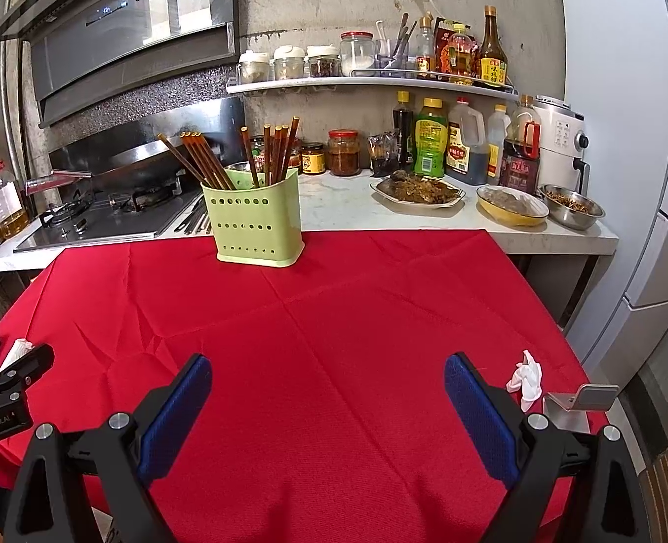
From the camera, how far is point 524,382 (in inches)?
9.76

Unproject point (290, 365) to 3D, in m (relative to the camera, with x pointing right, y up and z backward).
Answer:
(-0.047, -0.101, -0.314)

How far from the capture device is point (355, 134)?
0.798 m

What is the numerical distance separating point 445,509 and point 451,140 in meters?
0.884

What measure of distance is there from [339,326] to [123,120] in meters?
1.040

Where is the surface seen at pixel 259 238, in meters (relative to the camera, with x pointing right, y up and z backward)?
(-0.112, 0.050, -0.448)

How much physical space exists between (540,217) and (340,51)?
645mm

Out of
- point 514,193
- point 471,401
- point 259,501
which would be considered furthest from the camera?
point 514,193

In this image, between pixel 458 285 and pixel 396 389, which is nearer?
pixel 396 389

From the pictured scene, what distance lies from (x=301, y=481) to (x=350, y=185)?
71.0cm

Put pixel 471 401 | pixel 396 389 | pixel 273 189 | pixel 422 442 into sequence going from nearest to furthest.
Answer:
pixel 471 401
pixel 422 442
pixel 396 389
pixel 273 189

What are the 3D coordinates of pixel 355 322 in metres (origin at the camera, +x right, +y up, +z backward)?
(0.026, -0.061, -0.366)

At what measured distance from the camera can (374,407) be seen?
27.0cm

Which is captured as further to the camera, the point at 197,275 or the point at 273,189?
the point at 197,275

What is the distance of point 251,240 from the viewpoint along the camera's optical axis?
45.2cm

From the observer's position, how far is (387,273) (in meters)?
0.446

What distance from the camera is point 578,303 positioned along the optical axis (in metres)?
0.720

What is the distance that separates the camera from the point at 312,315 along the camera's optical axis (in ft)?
1.237

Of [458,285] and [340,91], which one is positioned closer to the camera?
[458,285]

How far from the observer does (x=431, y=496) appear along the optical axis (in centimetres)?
19.0

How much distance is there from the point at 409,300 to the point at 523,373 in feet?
0.596

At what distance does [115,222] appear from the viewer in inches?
25.63

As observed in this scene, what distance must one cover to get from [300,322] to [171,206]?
1.849 feet
